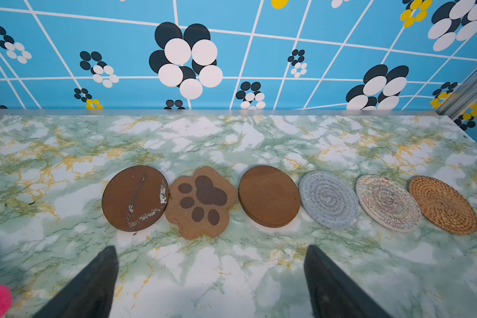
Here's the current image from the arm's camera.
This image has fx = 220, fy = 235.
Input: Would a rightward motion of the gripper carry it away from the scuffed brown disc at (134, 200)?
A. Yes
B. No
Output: A
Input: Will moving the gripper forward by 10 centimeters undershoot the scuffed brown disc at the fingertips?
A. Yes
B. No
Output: A
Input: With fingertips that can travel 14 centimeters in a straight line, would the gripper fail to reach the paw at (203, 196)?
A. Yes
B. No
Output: A
